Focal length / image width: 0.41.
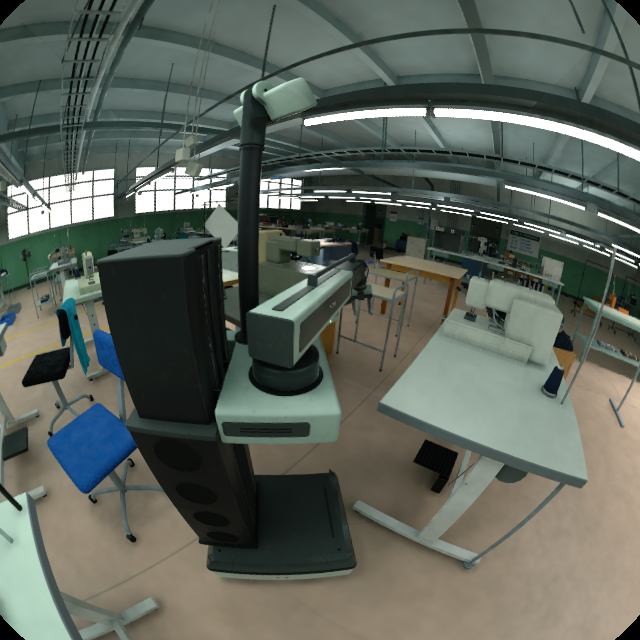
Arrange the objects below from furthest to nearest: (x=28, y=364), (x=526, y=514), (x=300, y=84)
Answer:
1. (x=28, y=364)
2. (x=526, y=514)
3. (x=300, y=84)

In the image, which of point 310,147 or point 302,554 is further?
point 310,147

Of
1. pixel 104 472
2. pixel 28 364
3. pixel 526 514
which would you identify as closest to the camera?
pixel 104 472

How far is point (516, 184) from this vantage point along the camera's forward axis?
240.5 centimetres

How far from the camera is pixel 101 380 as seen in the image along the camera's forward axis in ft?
5.699

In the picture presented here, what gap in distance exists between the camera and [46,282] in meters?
4.753

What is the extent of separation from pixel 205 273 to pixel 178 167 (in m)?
10.325

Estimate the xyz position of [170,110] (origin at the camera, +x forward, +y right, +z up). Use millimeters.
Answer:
(3831, -3323, 4657)

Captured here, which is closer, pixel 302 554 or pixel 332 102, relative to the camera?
pixel 302 554

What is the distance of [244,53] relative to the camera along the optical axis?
2.247m

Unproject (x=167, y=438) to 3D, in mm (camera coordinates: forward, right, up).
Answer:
(415, -297, -231)

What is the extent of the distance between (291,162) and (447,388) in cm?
1278.2

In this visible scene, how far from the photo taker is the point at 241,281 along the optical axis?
0.614 metres

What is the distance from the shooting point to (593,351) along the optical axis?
2774 millimetres

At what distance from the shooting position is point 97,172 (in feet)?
17.366

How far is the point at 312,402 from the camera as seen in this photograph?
47.1cm

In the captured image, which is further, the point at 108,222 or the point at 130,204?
the point at 130,204

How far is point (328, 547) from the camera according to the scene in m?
0.693

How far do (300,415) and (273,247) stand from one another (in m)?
1.355

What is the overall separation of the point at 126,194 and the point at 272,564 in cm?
831.9

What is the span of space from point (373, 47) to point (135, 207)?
8.456m

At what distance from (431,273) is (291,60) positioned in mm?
3861

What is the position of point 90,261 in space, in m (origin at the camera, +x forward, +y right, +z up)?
(1.552, -1.905, 0.486)
